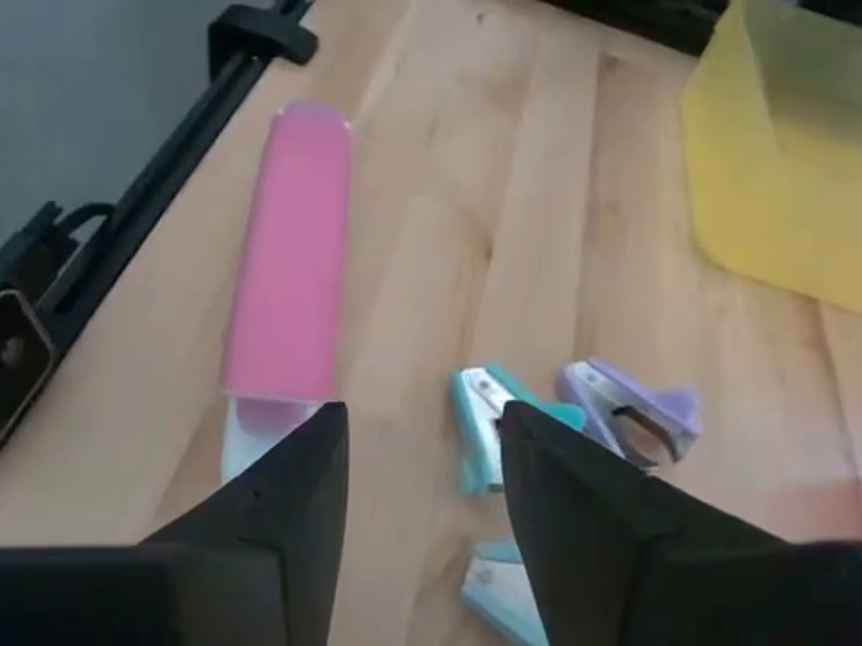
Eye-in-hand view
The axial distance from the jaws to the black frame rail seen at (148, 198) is 0.172 meters.
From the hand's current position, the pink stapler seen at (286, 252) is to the left.
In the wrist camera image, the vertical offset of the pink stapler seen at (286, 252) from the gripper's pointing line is 0.016 meters up.
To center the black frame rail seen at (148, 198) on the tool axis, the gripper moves 0.115 meters to the left and 0.018 meters up.
